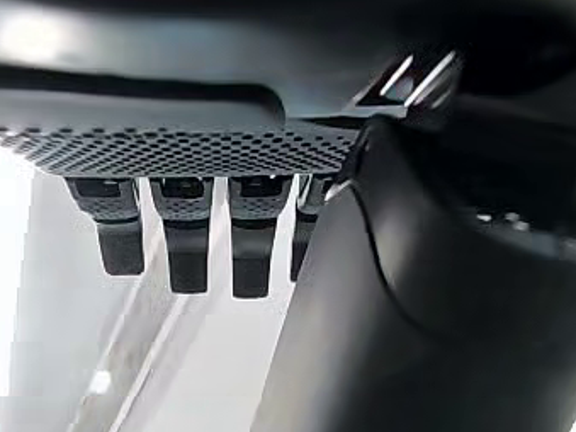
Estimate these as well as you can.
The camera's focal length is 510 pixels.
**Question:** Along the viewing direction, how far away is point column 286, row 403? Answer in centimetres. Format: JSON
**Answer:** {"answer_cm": 7.3}

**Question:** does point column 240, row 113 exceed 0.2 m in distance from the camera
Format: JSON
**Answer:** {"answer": false}

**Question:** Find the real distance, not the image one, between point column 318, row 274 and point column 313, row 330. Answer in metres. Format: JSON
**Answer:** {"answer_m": 0.008}

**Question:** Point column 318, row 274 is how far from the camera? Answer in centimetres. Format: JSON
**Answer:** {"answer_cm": 6.8}

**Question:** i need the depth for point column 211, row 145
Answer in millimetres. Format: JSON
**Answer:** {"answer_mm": 84}

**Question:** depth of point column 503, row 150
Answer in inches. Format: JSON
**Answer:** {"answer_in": 2.3}

